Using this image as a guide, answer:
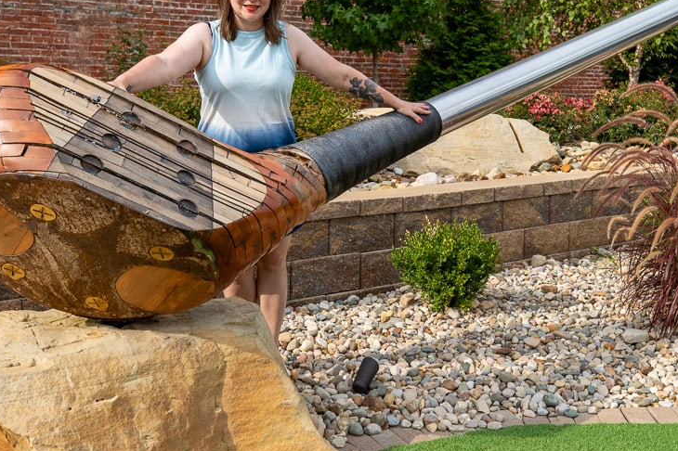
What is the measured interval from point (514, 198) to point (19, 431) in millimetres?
4061

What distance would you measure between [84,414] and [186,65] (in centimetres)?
113

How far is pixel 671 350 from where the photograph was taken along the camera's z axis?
394 cm

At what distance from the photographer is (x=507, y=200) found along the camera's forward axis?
18.3 feet

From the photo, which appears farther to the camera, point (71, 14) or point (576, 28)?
point (576, 28)

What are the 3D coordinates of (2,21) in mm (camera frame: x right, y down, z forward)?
(-3411, -2087, 8522)

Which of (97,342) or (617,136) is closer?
(97,342)

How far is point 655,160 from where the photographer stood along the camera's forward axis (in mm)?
3940

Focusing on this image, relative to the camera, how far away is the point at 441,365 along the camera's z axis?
387cm

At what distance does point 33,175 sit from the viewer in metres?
1.75

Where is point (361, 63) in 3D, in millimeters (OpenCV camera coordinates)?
(321, -2194, 10829)

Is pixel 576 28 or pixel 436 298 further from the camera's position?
pixel 576 28

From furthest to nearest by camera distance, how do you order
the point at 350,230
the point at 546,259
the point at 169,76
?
1. the point at 546,259
2. the point at 350,230
3. the point at 169,76

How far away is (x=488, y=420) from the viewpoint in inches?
129

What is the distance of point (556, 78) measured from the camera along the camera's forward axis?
7.90 ft

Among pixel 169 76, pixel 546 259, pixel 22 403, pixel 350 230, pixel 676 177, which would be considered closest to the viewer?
pixel 22 403

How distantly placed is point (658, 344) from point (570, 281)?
1279 millimetres

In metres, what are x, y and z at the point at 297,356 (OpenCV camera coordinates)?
(-0.19, 0.64, 3.94)

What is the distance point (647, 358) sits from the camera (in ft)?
12.7

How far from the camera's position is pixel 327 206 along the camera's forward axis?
466 cm

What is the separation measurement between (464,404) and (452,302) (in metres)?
1.28

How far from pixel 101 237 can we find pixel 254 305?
92 centimetres

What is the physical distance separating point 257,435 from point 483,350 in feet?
6.10
